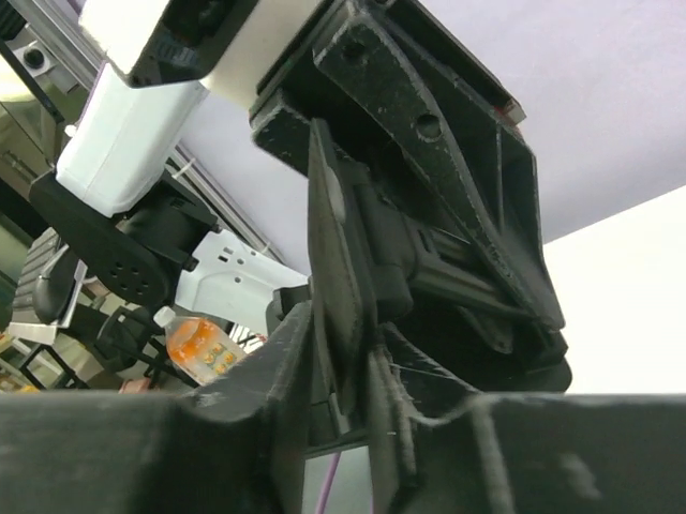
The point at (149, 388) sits 2.98 meters from the camera.
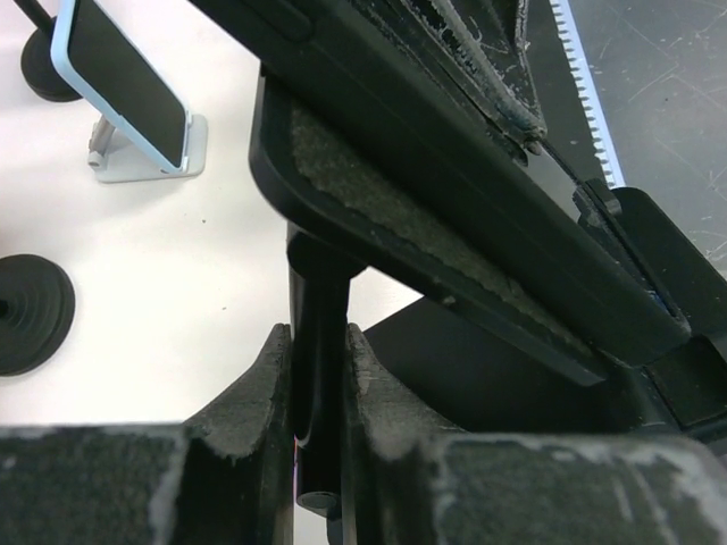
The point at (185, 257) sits 0.43 meters from the camera.
